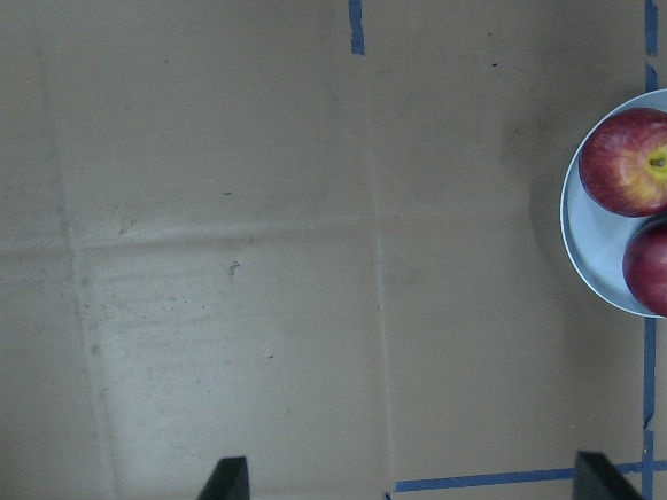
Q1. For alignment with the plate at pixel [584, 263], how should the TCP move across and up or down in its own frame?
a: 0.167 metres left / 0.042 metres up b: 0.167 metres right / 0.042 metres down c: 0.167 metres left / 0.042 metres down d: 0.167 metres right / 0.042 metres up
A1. d: 0.167 metres right / 0.042 metres up

